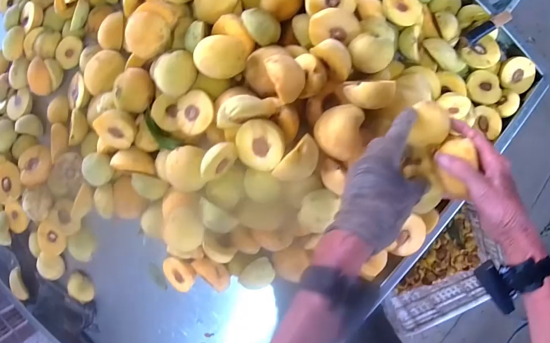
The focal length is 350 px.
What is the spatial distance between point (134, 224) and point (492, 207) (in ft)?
1.90

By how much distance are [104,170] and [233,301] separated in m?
0.34

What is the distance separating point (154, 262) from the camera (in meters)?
0.62

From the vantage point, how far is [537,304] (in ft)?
0.92

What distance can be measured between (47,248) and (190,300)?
1.078 feet

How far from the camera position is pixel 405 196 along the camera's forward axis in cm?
33.5

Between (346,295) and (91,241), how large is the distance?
545 millimetres

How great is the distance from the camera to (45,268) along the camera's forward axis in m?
0.60

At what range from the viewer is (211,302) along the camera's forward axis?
0.63m

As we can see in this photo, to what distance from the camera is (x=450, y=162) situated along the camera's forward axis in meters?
0.35

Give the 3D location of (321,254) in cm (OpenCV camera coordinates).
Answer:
(4.3, 7.9, 32.2)

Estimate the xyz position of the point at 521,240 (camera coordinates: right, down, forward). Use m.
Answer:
(0.265, 0.071, 0.306)

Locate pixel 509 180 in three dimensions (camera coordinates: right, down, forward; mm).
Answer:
(265, 4, 336)

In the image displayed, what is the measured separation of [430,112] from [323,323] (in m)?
0.27

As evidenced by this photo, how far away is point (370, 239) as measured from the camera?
30.1cm

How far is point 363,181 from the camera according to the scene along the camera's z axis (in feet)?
1.11

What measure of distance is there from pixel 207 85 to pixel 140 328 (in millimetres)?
487

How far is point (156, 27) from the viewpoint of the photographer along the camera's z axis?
0.48m
